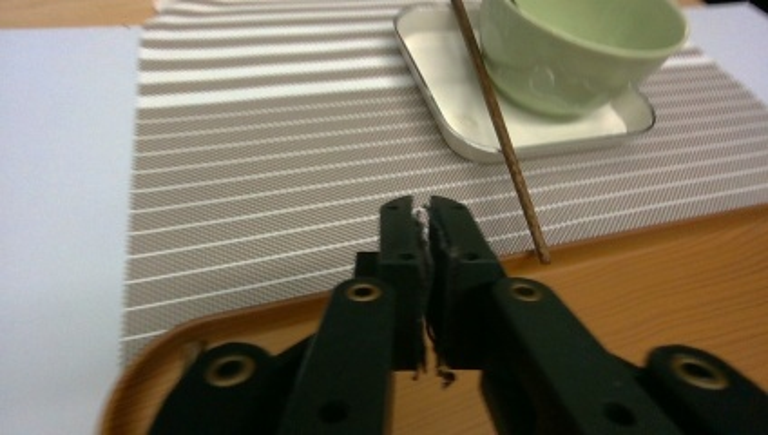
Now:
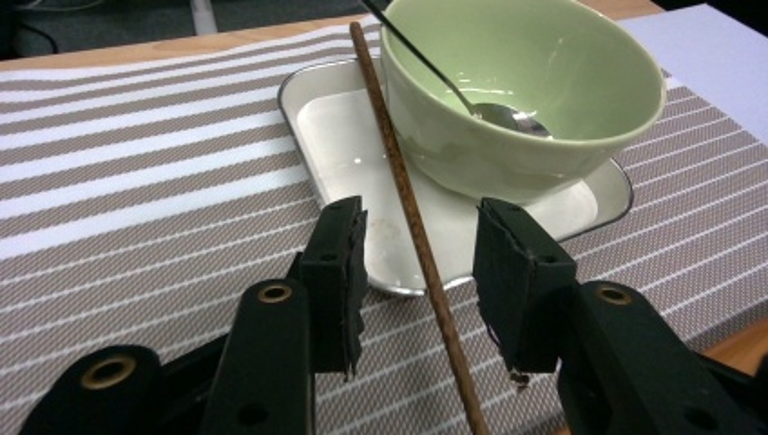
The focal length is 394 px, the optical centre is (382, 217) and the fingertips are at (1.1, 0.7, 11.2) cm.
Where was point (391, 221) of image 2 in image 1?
[471, 117]
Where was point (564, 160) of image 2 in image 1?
[609, 67]
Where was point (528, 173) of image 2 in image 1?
[579, 83]
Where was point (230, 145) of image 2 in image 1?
[355, 56]
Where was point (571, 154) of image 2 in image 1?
[615, 61]
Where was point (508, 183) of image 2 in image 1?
[563, 95]
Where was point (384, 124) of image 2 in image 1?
[473, 48]
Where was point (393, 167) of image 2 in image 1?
[480, 76]
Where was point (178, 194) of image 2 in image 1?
[319, 81]
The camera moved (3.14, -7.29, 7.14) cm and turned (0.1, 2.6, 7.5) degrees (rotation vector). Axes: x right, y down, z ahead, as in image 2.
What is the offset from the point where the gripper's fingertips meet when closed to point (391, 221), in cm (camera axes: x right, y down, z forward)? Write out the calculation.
Same point in image 1: (471, 117)
Lens distortion: small
Corrected for the turn = (471, 117) rotated by (-0.1, -2.6, -7.5) degrees = (439, 109)
Parallax in y = 109 − 221 = -112 px
Pixels from centre = 109 − 217 = -108 px
Depth = (focal length × move down − pixels from centre × move ahead) ÷ parallax = (394 × (-7.29) − (-108) × 7.14) ÷ (-112) = (-2872.26 − (-771.12)) ÷ (-112) = -2101.14 ÷ (-112) = 18.8 cm
Right of the camera = (x − centre x) × depth ÷ focal length = (391 − 382) × 18.8 ÷ 394 = 0.4 cm
Down from the camera = (y − centre y) × depth ÷ focal length = (221 − 217) × 18.8 ÷ 394 = 0.2 cm
Offset = (right, down, depth) − fingertips = (0.4, 0.2, 18.8) − (1.1, 0.7, 11.2) = (-0.7, -0.5, 7.6) cm
Between the fingers? no
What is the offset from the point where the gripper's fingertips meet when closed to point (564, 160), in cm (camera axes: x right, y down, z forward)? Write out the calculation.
Same point in image 1: (609, 67)
Lens distortion: small
Corrected for the turn = (609, 67) rotated by (-0.1, -2.6, -7.5) degrees = (565, 45)
Parallax in y = 45 − 160 = -115 px
Pixels from centre = 45 − 217 = -172 px
Depth = (focal length × move down − pixels from centre × move ahead) ÷ parallax = (394 × (-7.29) − (-172) × 7.14) ÷ (-115) = (-2872.26 − (-1228.08)) ÷ (-115) = -1644.18 ÷ (-115) = 14.3 cm
Right of the camera = (x − centre x) × depth ÷ focal length = (564 − 382) × 14.3 ÷ 394 = 6.6 cm
Down from the camera = (y − centre y) × depth ÷ focal length = (160 − 217) × 14.3 ÷ 394 = -2.1 cm
Offset = (right, down, depth) − fingertips = (6.6, -2.1, 14.3) − (1.1, 0.7, 11.2) = (5.5, -2.8, 3.1) cm
Between the fingers? no
